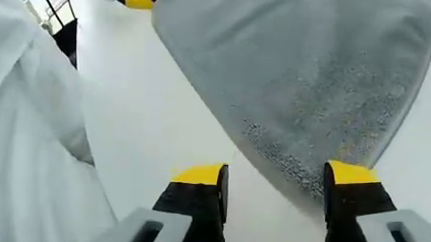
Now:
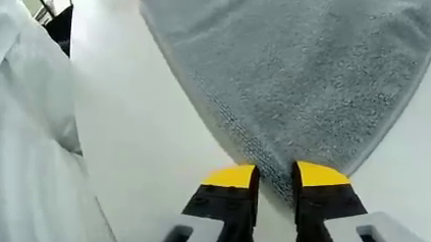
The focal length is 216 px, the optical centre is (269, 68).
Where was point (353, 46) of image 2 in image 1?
[359, 54]
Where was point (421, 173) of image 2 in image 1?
[430, 163]
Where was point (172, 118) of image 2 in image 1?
[193, 128]
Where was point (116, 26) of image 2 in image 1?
[127, 43]
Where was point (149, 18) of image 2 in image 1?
[161, 35]
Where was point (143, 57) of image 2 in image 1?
[158, 71]
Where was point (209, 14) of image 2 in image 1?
[222, 30]
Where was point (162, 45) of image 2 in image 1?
[177, 59]
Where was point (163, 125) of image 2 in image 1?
[184, 135]
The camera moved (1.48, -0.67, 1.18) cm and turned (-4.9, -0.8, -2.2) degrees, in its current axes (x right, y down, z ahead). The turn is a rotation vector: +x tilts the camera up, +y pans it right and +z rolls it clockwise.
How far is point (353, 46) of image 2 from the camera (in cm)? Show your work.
Same point in image 1: (359, 54)
Lens distortion: too large to triangulate
Estimated depth ≈ 16.0 cm
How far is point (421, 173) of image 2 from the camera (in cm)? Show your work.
Same point in image 1: (430, 163)
Lens distortion: too large to triangulate
Estimated depth ≈ 10.5 cm
